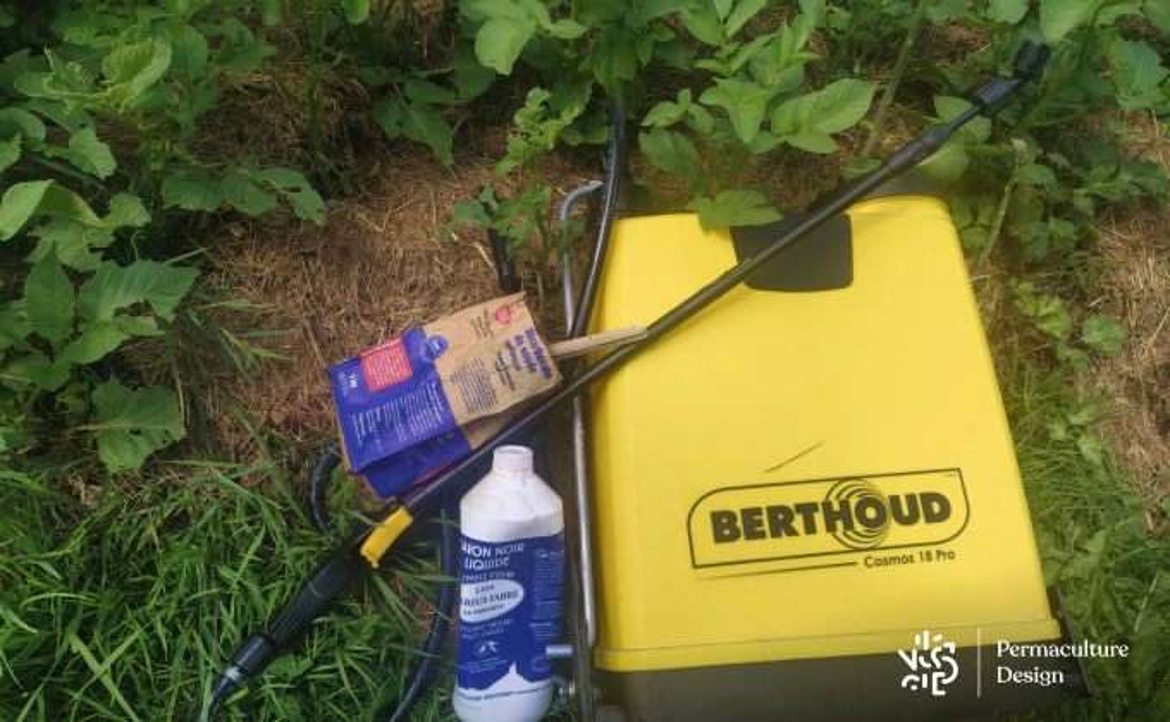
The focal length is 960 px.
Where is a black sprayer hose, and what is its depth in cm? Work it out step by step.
Pixel: (604, 215)
Endpoints: (580, 336), (623, 98)
Span in pixels = sqrt((623 - 580)^2 + (336 - 98)^2) = 242 px
Physical span ≈ 21.0 cm
Distance from the camera = focal length * physical span / span in pixels = 960 * 21.0 / 242 = 83.3 cm
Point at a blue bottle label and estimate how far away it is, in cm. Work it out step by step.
Pixel: (510, 611)
Endpoints: (492, 695), (523, 538)
Span in pixels = sqrt((523 - 492)^2 + (695 - 538)^2) = 160 px
Physical span ≈ 13.4 cm
Distance from the camera = focal length * physical span / span in pixels = 960 * 13.4 / 160 = 80.4 cm
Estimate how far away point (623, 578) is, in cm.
75.1
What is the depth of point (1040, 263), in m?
1.03
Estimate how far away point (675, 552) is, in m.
0.75
